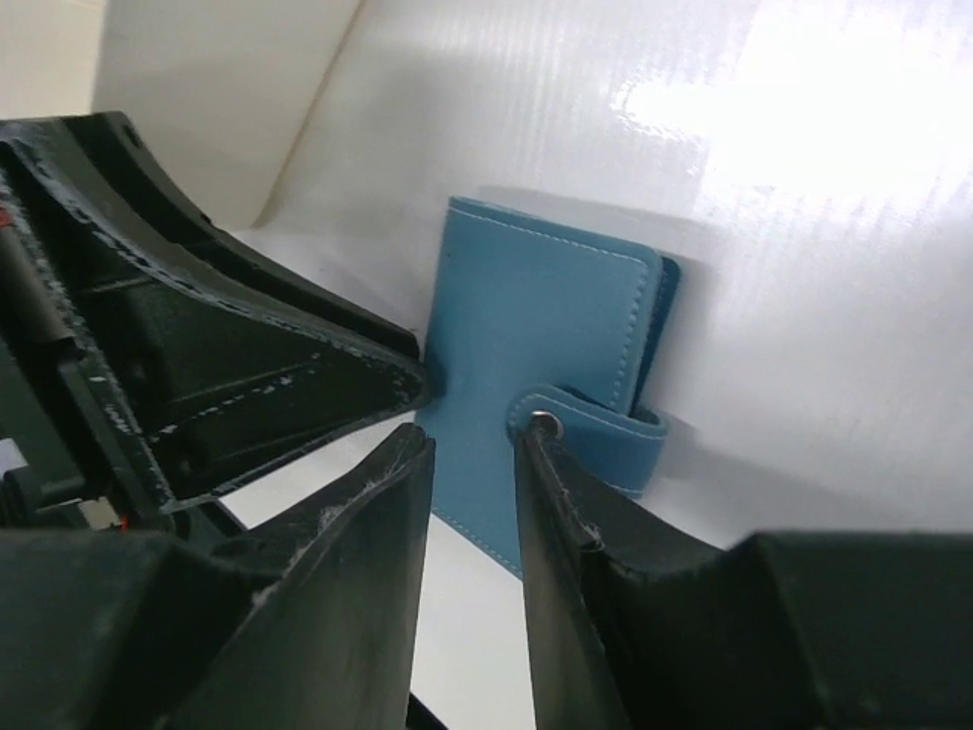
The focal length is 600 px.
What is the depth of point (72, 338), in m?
0.146
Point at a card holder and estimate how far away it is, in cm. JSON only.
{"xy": [549, 320], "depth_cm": 16.4}
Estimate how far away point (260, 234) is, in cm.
28.1
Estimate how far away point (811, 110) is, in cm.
13.3
